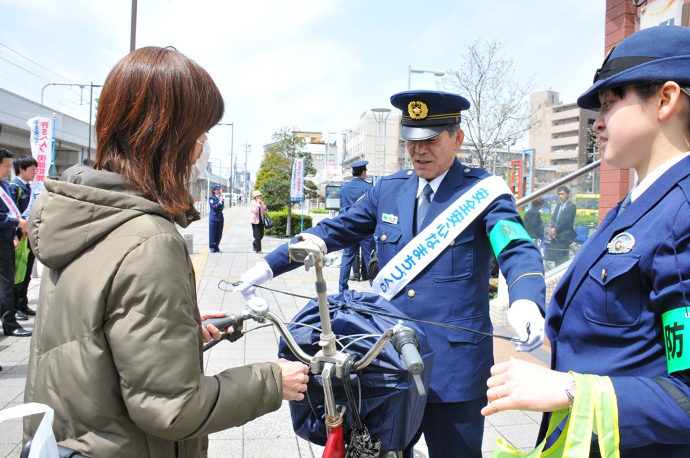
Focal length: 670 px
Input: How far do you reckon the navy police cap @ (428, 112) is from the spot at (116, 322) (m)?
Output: About 1.56 m.
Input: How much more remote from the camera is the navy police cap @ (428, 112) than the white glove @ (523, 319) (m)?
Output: About 0.56 m.
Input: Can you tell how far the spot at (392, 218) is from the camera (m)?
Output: About 2.80 m.
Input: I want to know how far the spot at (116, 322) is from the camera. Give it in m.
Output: About 1.64 m.
